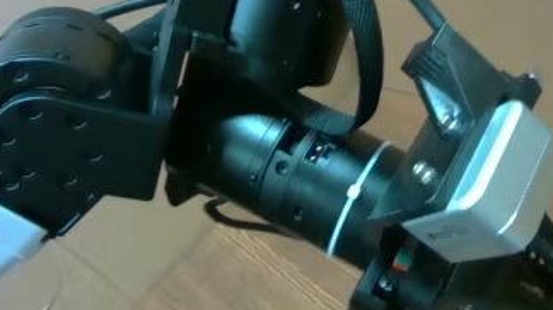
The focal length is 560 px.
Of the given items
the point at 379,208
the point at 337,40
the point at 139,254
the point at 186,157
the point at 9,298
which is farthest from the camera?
the point at 139,254

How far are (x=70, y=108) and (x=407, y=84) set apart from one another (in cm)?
85.0

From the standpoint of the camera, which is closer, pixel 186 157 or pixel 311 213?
pixel 311 213

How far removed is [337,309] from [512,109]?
24.25 inches

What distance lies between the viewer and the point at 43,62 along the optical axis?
0.21 meters

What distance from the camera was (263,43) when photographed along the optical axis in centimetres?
21.8

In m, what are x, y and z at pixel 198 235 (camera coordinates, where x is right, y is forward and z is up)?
(-0.141, 1.071, -0.153)

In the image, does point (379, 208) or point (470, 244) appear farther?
point (379, 208)

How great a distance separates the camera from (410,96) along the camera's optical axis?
1.00 m

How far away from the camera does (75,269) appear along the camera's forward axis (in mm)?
989

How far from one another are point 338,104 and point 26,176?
91.6 cm

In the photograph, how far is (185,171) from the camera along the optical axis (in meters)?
0.25

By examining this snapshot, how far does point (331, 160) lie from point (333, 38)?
4.9cm

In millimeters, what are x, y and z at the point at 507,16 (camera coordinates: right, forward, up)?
(287, 669, 175)

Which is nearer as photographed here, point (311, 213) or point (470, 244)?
point (470, 244)

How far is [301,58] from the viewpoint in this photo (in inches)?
8.73

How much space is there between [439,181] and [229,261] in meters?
0.82

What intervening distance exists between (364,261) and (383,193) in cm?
3.3

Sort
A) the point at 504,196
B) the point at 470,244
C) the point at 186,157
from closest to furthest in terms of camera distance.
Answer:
the point at 504,196, the point at 470,244, the point at 186,157

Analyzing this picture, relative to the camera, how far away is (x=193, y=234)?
1065 mm

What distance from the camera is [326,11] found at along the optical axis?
0.22 m

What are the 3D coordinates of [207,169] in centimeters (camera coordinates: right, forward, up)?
(-2.8, 24.5, -0.7)

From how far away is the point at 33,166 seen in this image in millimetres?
220
